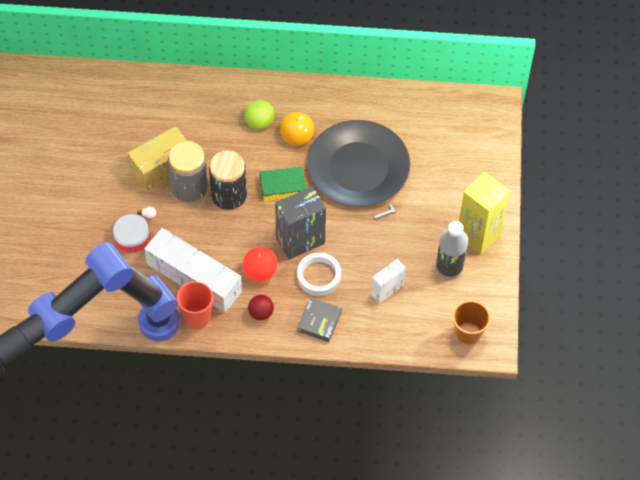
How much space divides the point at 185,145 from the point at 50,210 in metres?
0.350

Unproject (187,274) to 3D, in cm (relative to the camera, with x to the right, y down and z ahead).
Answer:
(-28.8, 7.5, 369.9)

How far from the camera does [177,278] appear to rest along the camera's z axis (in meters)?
3.748

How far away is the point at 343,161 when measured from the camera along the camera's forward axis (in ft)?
12.889

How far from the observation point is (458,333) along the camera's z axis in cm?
367.2

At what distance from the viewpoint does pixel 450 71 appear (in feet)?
13.156

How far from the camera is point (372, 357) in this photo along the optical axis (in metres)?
3.686

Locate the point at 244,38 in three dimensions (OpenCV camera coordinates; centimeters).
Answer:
(-17.5, -46.8, 395.6)

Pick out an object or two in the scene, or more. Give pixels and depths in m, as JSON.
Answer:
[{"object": "jar", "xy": [228, 180], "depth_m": 3.756}]

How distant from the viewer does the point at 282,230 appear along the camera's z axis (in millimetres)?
3739

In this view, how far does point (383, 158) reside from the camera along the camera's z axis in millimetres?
3934

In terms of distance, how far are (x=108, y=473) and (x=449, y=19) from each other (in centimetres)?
171.6

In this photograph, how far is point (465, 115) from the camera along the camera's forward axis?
157.50 inches

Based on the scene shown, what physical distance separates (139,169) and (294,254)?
0.400 metres

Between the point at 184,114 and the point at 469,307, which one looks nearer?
the point at 469,307

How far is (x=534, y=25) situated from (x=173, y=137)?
158.7 centimetres

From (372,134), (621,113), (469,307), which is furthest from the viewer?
(621,113)

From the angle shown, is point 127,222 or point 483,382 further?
point 483,382
